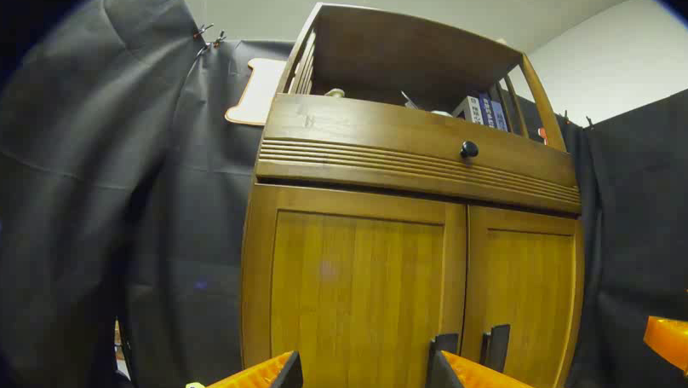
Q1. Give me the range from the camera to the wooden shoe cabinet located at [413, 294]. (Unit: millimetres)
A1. 169 millimetres

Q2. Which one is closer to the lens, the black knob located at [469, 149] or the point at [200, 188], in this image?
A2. The black knob located at [469, 149]

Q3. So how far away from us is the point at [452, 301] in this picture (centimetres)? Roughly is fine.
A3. 17 centimetres

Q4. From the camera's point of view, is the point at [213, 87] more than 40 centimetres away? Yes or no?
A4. Yes

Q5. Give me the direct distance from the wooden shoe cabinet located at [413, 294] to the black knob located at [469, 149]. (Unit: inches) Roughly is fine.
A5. 5 inches

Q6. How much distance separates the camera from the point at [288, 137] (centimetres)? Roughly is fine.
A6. 20 centimetres

